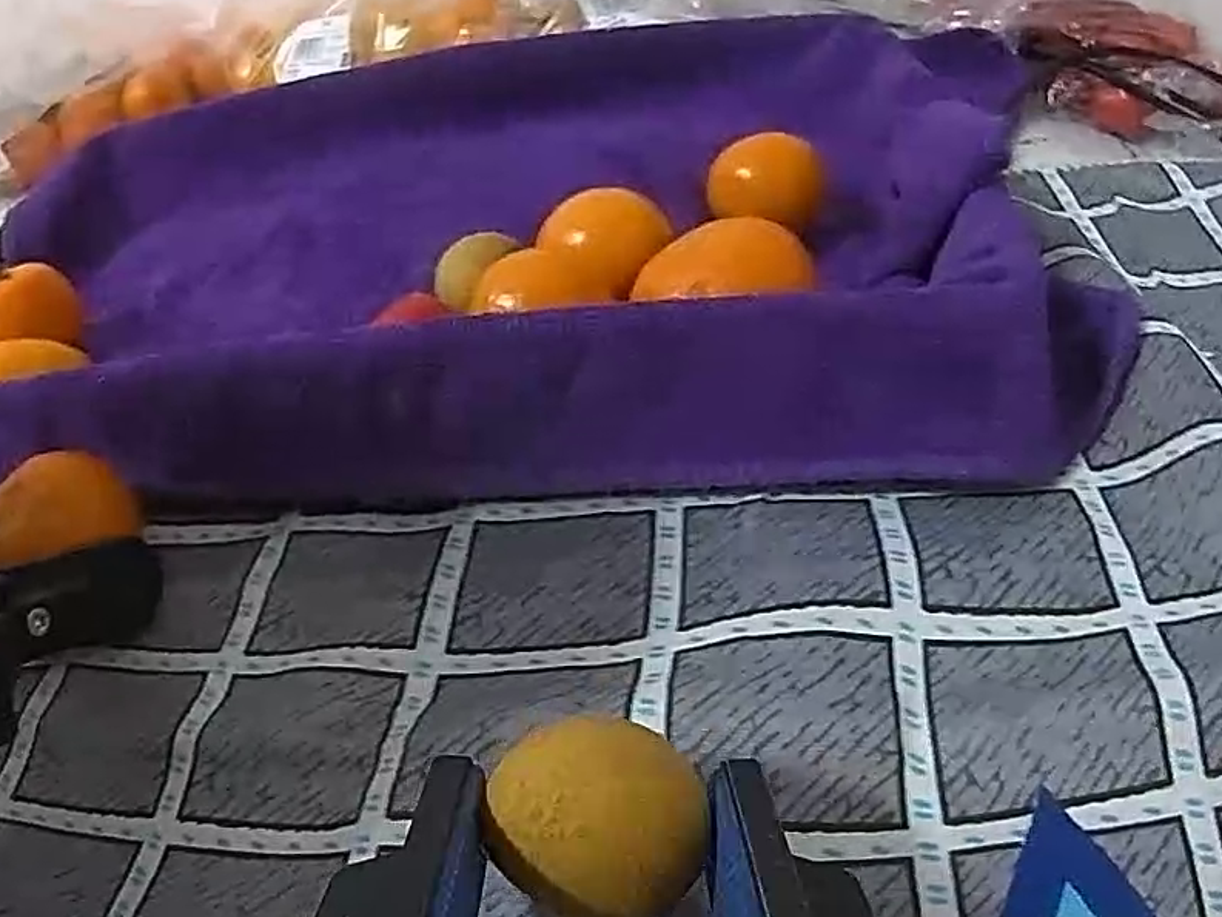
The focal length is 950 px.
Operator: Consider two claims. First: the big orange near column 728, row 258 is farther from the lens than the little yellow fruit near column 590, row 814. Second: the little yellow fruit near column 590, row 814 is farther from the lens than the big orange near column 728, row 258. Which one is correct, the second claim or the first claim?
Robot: the first claim
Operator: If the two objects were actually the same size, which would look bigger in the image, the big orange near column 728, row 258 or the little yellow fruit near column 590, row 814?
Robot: the little yellow fruit
